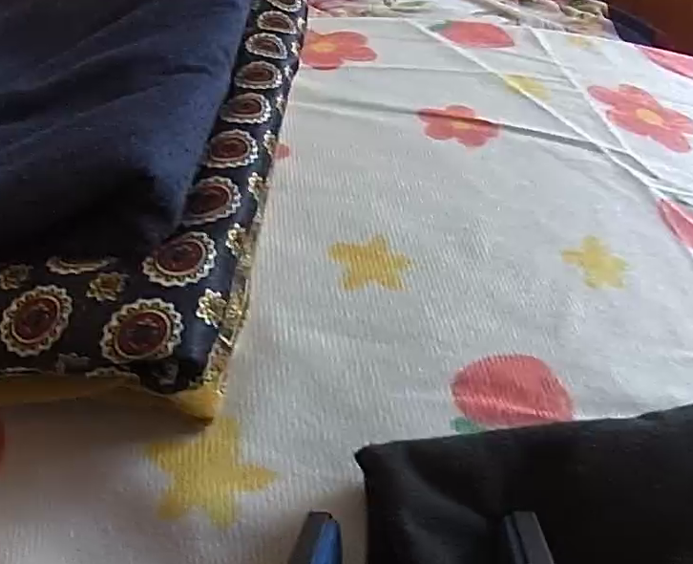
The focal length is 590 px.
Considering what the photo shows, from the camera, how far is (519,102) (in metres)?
0.263

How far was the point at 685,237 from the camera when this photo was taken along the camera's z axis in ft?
0.665

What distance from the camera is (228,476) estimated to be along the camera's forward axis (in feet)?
0.422

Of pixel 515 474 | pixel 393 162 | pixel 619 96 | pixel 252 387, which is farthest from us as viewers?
pixel 619 96

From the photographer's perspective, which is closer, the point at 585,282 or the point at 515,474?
the point at 515,474

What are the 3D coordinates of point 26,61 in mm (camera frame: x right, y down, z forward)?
(-96, -69, 150)

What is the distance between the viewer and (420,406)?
0.471ft

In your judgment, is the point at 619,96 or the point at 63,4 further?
the point at 619,96

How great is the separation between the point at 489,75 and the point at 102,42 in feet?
0.640

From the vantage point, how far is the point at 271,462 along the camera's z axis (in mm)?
132

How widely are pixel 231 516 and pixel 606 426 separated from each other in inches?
3.44

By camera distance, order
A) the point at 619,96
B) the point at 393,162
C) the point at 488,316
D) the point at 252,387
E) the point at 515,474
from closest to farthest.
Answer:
the point at 515,474 → the point at 252,387 → the point at 488,316 → the point at 393,162 → the point at 619,96

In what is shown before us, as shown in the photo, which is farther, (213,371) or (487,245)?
(487,245)

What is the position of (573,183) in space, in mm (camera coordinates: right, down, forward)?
(87, -41, 218)

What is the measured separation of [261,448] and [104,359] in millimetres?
46

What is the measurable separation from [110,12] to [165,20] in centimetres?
2.3

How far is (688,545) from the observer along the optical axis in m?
0.102

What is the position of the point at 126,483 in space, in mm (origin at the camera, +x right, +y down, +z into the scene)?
(-53, 45, 126)

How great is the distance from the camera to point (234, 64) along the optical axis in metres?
0.169

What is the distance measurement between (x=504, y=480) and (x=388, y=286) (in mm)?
73

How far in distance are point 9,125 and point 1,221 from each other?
3.4 centimetres

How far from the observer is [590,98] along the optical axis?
10.96 inches

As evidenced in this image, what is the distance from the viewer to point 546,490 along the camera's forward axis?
0.371 ft
